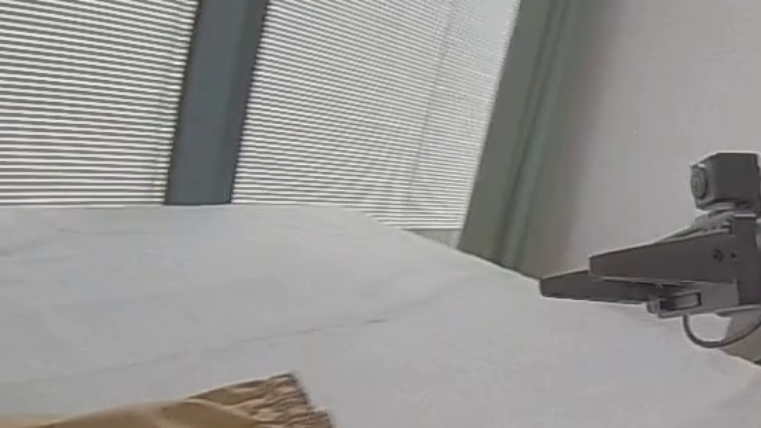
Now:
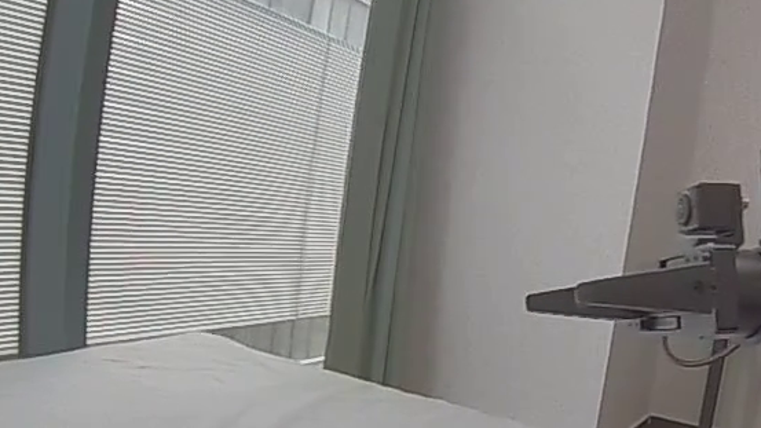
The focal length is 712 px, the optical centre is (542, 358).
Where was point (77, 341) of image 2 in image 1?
[227, 206]
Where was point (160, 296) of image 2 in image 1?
[308, 168]
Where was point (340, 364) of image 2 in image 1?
[485, 258]
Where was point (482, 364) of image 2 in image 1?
hidden
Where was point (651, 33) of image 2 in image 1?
out of view
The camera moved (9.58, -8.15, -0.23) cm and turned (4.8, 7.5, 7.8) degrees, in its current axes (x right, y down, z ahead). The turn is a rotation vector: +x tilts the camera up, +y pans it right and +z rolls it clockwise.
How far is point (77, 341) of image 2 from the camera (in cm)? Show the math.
Match in image 1: (227, 206)
Lens distortion: too large to triangulate
Depth ≈ 137.8 cm
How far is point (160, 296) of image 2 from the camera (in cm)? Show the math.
Match in image 1: (308, 168)
Lens distortion: too large to triangulate
Depth ≈ 163.5 cm
